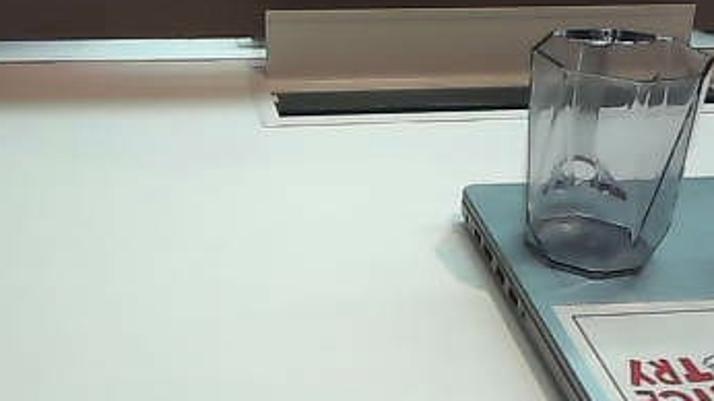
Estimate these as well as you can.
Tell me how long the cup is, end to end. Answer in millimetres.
Approximately 120 mm
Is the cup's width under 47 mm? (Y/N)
N
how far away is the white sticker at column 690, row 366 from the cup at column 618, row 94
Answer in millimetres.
Approximately 121 mm
